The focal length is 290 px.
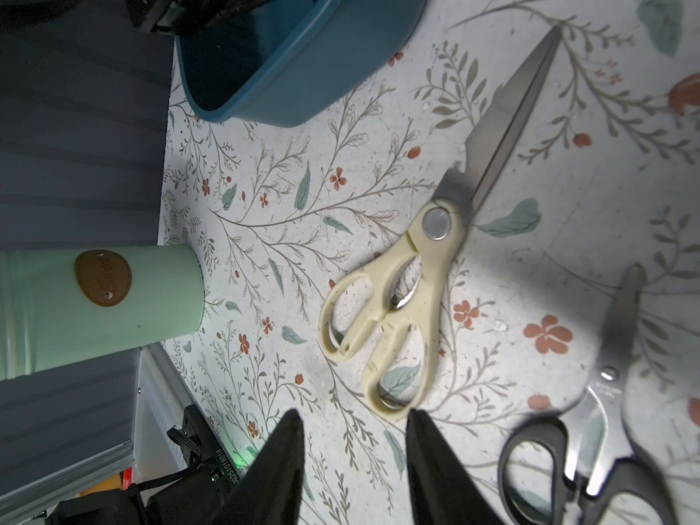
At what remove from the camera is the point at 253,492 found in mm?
63

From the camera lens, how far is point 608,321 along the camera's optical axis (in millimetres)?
114

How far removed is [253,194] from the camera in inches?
10.46

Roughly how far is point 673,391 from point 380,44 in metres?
0.185

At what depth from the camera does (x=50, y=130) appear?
1.138ft

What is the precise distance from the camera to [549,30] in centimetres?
12.0

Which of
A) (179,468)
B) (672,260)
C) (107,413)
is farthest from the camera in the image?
(107,413)

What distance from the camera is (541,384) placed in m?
0.130

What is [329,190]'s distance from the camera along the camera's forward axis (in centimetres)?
20.6

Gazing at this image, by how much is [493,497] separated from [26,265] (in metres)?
0.367

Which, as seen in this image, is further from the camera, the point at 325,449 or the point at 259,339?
the point at 259,339

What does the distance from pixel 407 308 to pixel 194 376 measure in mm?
324

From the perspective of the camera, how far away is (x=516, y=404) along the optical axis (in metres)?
0.137

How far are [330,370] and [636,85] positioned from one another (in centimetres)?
21.2

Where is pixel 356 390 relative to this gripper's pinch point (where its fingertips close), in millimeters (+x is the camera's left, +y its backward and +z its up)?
(-1, -106, -32)

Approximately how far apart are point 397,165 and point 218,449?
34.3 centimetres

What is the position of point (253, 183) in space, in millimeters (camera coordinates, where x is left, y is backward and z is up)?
(85, -263, 66)

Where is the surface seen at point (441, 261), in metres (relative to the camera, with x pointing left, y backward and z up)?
(-0.046, -0.147, 0.000)

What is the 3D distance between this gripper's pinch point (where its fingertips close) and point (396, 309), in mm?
82

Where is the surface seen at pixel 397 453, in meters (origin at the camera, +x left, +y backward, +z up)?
(-0.029, -0.183, -0.110)

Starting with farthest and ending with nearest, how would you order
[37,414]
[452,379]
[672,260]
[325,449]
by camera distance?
[37,414], [325,449], [452,379], [672,260]

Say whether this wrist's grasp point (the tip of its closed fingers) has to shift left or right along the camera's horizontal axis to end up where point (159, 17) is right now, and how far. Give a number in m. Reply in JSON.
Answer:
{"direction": "left", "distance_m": 0.084}

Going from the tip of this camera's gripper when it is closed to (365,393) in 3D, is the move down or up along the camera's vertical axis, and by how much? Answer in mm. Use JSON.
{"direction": "down", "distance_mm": 27}

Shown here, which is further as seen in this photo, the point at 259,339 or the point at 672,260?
the point at 259,339

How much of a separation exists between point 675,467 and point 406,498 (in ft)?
0.427

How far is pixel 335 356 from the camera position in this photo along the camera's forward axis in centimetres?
19.6

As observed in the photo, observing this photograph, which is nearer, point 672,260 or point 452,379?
point 672,260
